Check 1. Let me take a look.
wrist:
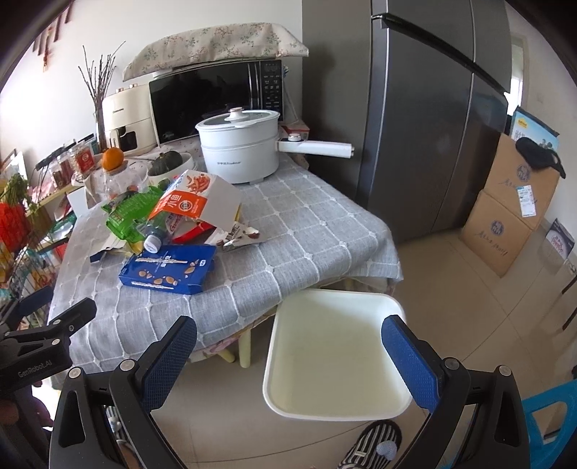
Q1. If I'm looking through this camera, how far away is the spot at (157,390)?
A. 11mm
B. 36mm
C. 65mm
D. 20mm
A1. C. 65mm

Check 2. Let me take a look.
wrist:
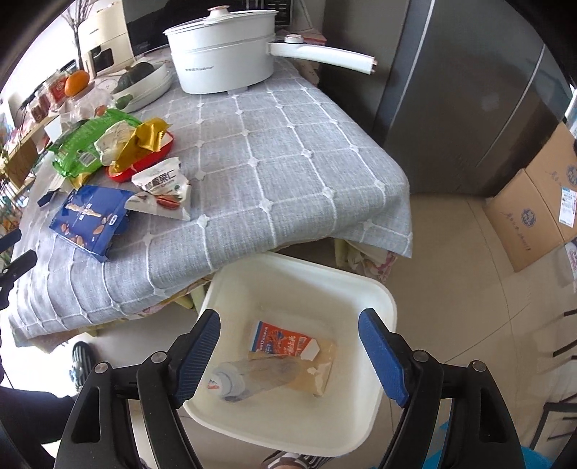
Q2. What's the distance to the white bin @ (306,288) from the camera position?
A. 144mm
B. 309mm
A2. B. 309mm

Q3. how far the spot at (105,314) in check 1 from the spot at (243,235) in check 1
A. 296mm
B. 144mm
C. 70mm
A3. A. 296mm

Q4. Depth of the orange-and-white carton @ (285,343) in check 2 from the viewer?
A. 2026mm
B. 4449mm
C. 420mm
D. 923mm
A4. C. 420mm

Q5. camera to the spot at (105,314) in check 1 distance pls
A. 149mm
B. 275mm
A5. B. 275mm

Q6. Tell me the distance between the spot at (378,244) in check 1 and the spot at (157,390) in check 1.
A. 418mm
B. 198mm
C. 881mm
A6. A. 418mm

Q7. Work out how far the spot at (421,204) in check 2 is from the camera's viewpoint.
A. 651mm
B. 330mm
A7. A. 651mm

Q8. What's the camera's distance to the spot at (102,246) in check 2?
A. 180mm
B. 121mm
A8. A. 180mm

